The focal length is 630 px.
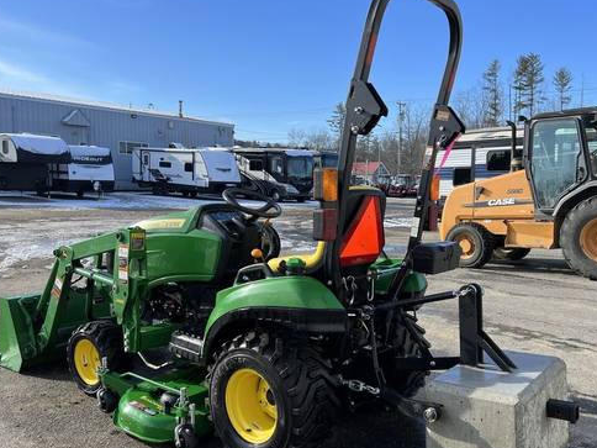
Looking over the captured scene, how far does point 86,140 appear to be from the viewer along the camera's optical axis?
126ft

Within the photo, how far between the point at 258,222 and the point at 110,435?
64.1 inches

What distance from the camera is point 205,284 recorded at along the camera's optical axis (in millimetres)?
4102

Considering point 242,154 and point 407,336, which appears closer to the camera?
point 407,336

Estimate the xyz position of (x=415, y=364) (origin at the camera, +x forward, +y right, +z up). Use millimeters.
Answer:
(3511, 659, -796)

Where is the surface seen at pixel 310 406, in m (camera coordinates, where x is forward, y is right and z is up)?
(3.05, 0.06, -0.89)

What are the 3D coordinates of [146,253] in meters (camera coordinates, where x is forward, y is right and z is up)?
(4.07, -0.98, -0.19)

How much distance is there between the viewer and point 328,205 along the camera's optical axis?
3.01 metres

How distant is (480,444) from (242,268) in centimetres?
171

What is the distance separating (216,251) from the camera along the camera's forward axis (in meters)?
3.93

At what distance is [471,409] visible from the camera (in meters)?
2.69

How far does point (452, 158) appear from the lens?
2194cm

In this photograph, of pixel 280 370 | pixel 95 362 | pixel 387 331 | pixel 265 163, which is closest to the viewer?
pixel 280 370

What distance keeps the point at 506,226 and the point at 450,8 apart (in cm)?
741

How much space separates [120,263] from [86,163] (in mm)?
26373

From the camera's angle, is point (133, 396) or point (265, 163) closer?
point (133, 396)

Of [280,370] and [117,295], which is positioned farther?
[117,295]

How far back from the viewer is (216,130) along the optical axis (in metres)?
46.6

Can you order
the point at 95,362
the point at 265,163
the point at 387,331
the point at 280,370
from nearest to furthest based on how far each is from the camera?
the point at 280,370
the point at 387,331
the point at 95,362
the point at 265,163

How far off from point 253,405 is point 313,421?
19.3 inches

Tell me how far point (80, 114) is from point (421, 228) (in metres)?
37.1

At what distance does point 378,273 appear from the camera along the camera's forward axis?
3843 mm

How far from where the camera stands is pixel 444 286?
28.6 ft
